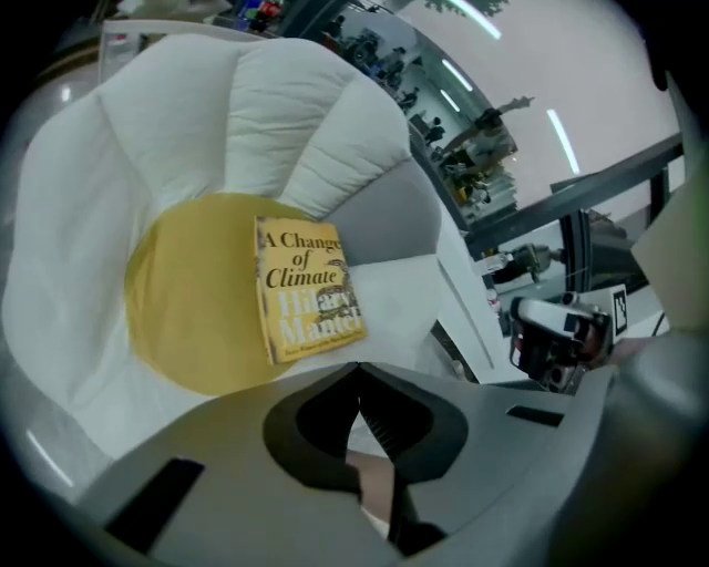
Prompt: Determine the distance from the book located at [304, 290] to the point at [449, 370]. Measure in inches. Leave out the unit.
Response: 50.9

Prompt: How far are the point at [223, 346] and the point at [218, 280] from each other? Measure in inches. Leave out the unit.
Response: 3.8

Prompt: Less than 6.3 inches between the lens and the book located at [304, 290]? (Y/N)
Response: N

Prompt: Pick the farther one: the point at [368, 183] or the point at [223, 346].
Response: point at [368, 183]

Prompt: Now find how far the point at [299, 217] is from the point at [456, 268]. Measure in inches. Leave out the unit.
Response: 25.7

